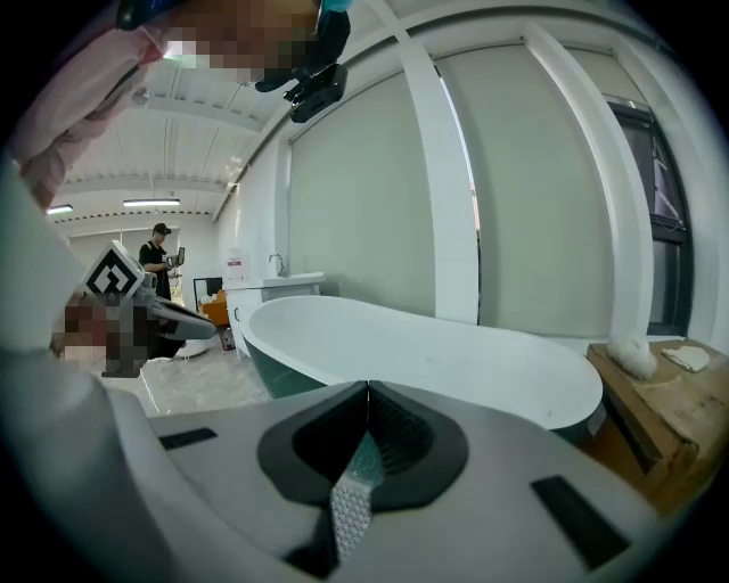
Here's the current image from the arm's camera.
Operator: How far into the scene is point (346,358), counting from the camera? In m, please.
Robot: 0.922 m
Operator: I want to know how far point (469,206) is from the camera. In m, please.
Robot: 0.701 m
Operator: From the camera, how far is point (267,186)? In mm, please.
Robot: 1726 mm
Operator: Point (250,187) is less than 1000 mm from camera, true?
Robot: nope
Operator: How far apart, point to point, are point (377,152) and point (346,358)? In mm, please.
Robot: 1428 mm
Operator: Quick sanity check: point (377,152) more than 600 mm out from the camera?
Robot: yep
